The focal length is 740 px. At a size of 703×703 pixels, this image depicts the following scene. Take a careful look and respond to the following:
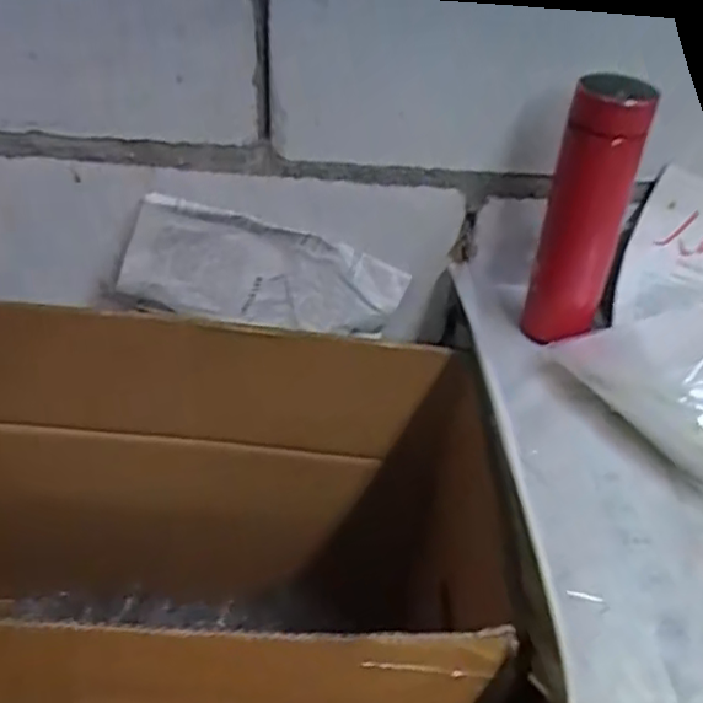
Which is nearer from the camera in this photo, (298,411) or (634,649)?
(634,649)

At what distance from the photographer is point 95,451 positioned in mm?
785

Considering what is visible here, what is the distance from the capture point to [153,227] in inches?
27.06

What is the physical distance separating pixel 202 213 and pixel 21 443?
0.32 meters

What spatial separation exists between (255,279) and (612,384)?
37.5 centimetres

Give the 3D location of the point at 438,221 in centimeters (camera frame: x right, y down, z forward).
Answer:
(9.0, -13.5, 76.5)

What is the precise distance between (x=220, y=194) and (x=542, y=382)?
0.38m

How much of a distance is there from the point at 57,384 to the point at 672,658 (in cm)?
60.1

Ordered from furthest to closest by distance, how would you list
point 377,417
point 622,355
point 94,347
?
1. point 377,417
2. point 94,347
3. point 622,355

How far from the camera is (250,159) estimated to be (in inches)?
30.11

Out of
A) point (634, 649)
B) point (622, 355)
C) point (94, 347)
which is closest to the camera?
point (634, 649)

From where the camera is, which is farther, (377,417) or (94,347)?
(377,417)

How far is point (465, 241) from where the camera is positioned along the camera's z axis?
2.553ft

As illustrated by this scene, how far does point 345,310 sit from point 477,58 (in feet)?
1.12

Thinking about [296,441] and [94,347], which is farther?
[296,441]

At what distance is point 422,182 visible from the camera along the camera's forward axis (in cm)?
74.6

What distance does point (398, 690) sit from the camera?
0.48 m

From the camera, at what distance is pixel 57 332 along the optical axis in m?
0.69

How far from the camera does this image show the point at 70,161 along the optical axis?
71.0 cm

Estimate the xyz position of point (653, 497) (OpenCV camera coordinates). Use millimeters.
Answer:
(223, 107, 543)

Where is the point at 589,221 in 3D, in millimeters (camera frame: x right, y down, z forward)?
(205, -112, 633)

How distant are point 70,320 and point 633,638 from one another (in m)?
0.54

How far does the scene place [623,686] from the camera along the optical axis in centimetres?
41.0
